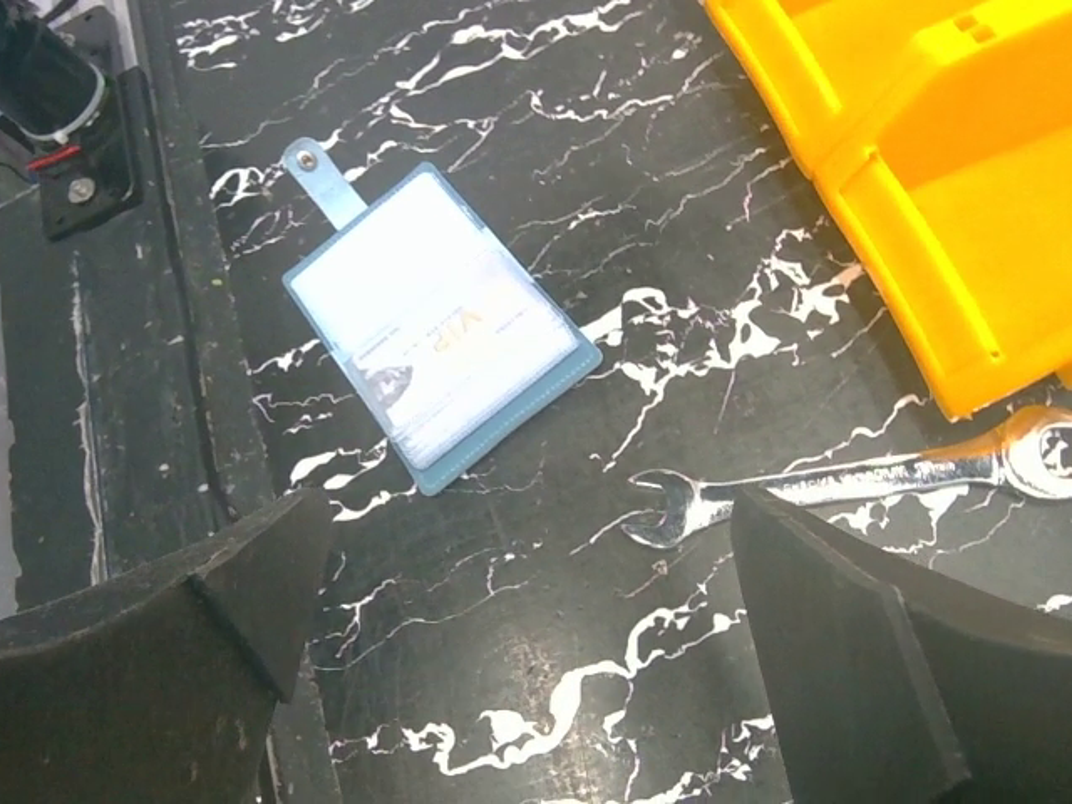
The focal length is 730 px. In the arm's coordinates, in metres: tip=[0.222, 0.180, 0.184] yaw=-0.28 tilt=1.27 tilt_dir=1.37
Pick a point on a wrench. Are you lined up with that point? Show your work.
Wrench: at (999, 459)
Spot straight below the gripper: (613, 601)
Error right in the image: about 0.154 m
Error up in the image: about 0.045 m
Image right, in the arm's axes = (cos(yaw), sin(yaw)) = (cos(-0.28), sin(-0.28)) = (0.961, -0.276)
Image up, in the arm's axes = (-sin(yaw), cos(yaw)) = (0.276, 0.961)
Move = error right * image right + error up * image up = 0.154 * (0.961, -0.276) + 0.045 * (0.276, 0.961) = (0.160, 0.001) m
Goal = tip + move = (0.222, 0.180) + (0.160, 0.001) = (0.382, 0.181) m
Length of the move = sqrt(0.160^2 + 0.001^2) = 0.160 m
Lined up (within 0.02 m)? 0.160 >= 0.02, so no
